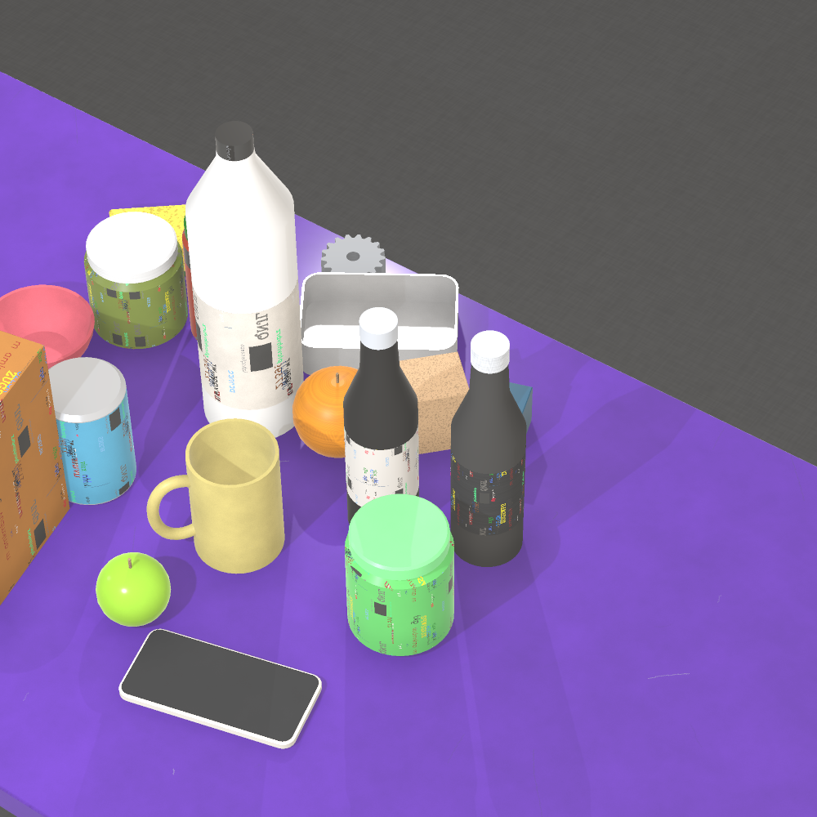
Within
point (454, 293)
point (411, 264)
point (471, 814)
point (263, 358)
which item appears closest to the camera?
point (471, 814)

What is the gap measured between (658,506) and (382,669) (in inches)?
11.27

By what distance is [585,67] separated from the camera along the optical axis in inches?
141.67

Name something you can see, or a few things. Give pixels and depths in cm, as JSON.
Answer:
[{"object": "can", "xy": [93, 429], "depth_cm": 217.9}, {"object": "tray", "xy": [360, 292], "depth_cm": 240.2}]

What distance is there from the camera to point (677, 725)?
2087 millimetres

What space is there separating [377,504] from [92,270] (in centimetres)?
39.1

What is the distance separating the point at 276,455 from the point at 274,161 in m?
1.381

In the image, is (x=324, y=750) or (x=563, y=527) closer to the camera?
(x=324, y=750)

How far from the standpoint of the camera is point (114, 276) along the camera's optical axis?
2.309 meters

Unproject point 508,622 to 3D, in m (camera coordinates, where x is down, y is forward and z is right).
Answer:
(0.173, 2.160, 0.081)

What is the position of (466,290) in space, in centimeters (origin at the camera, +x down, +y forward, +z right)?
(-14.6, 330.7, 7.1)

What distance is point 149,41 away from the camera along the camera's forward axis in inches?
143.51

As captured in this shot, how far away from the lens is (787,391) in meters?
3.184

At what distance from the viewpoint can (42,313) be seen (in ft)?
7.826

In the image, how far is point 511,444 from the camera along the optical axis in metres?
2.100

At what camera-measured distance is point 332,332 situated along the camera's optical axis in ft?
7.816

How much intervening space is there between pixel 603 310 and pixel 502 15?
0.587m

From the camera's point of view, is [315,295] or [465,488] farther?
[315,295]
